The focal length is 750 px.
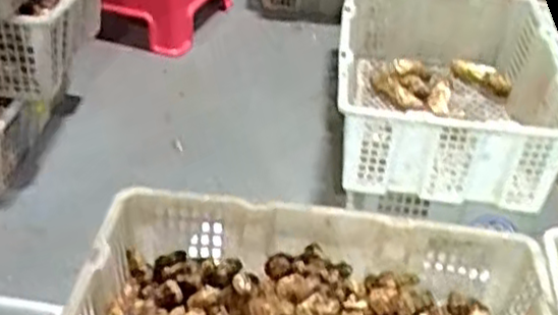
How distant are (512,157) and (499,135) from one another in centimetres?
4.9

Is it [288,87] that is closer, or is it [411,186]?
[411,186]

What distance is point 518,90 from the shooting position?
1.336 metres

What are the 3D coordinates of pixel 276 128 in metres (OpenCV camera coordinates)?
(-0.006, -0.067, 1.761)

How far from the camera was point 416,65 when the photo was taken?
1.408m

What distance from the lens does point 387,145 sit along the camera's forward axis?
109.3cm

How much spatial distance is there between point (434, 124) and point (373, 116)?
0.087 meters

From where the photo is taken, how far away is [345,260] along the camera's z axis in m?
0.885

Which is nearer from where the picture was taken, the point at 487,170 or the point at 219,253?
the point at 219,253

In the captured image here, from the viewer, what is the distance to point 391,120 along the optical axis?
3.426 ft

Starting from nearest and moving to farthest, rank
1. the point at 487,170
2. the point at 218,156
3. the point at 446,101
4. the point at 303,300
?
the point at 303,300
the point at 487,170
the point at 446,101
the point at 218,156

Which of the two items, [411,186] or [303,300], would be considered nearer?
[303,300]

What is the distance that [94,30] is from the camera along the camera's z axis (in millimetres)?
1469

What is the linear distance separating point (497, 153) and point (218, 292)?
467mm

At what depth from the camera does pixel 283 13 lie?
1.960 meters

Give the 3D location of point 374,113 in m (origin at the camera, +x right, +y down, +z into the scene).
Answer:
(0.134, -0.061, 1.045)

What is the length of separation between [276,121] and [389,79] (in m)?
0.459

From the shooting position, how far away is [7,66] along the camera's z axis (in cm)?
126.1

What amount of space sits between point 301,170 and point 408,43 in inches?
16.93

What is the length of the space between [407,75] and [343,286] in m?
0.620

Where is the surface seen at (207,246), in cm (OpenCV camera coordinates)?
(-8.5, 10.5, 89.3)

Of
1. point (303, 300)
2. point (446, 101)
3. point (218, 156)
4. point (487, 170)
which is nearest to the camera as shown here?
point (303, 300)

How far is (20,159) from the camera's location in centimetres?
144.6
